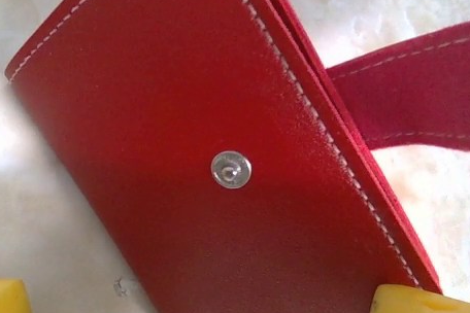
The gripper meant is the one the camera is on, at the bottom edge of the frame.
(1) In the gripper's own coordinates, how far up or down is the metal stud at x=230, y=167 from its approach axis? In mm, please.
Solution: The gripper's vertical error to the metal stud at x=230, y=167, expressed in its own frame, is 29 mm up.
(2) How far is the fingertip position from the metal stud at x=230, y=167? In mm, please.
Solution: Close to 32 mm.
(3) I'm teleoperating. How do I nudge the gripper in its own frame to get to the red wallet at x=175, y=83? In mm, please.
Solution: Move the gripper 6 mm left, 47 mm up and 17 mm forward.
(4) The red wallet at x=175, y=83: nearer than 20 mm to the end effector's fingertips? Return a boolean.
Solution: False
